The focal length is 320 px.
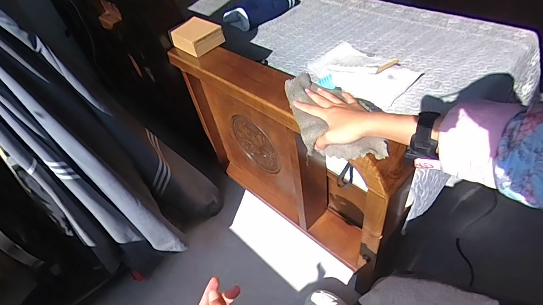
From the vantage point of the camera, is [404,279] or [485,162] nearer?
[485,162]

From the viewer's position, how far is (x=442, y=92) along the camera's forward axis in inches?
31.34

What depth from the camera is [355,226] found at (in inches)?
34.87

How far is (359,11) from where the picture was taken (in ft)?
3.789

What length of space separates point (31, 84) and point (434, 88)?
88.5 cm

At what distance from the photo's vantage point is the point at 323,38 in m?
1.073

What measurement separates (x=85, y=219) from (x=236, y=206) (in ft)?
1.638

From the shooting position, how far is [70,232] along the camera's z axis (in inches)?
30.83

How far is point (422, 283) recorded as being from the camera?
43.0 centimetres

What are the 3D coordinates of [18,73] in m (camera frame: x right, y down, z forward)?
(-0.449, -0.140, 0.566)

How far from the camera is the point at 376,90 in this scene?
801 mm

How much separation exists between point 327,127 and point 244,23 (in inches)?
31.41

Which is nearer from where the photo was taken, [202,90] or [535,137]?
[535,137]

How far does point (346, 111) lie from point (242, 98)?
0.851 ft

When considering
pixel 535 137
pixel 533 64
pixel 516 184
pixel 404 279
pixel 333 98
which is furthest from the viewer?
pixel 533 64

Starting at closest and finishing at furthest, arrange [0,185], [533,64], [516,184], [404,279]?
1. [516,184]
2. [404,279]
3. [0,185]
4. [533,64]

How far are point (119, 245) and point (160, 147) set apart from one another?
28.4 centimetres

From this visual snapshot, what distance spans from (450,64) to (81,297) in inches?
48.19

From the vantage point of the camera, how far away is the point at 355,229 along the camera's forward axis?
87.9 cm

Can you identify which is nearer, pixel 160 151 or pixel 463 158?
pixel 463 158

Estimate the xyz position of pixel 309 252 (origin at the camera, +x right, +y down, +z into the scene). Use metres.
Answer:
(0.118, 0.314, 1.000)

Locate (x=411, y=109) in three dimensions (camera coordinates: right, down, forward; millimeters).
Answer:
(348, -108, 793)

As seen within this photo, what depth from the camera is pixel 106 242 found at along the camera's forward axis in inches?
32.45
